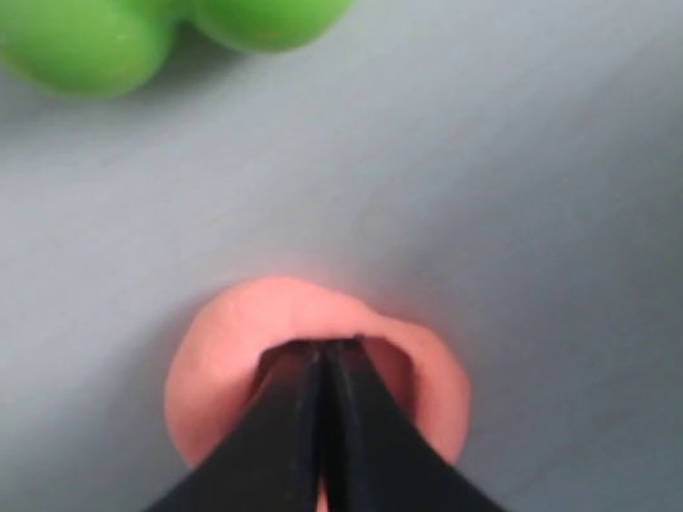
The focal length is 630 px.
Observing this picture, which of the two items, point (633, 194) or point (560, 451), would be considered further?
point (560, 451)

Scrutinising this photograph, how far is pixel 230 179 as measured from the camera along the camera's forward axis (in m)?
0.115

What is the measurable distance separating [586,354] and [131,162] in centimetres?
9.4

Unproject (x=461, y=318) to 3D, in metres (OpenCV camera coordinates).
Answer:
(0.023, 0.012, 0.124)

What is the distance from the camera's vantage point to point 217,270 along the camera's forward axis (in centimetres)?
12.1

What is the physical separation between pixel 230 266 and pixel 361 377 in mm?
36

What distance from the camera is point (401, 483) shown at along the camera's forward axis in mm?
74

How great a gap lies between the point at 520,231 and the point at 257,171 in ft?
0.163

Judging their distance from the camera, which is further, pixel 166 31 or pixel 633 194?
pixel 633 194

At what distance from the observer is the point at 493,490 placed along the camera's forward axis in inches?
5.47

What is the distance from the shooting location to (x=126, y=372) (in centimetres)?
13.0

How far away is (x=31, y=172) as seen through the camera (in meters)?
0.115

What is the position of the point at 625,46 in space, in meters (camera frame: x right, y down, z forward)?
(0.047, -0.035, 0.105)

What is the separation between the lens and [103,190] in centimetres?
11.6

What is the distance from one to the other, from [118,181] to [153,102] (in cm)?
1.7

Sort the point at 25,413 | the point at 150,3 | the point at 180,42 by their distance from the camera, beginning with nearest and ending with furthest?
the point at 150,3
the point at 180,42
the point at 25,413

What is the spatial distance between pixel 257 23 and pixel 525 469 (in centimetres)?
10.5

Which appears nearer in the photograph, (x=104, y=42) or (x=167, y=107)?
(x=104, y=42)

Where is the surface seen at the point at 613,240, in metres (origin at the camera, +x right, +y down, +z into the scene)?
(0.050, -0.003, 0.118)

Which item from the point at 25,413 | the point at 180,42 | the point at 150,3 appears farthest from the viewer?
the point at 25,413

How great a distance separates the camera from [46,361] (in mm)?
129

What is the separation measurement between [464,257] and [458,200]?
11 millimetres

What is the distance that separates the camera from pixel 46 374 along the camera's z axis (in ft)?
0.427
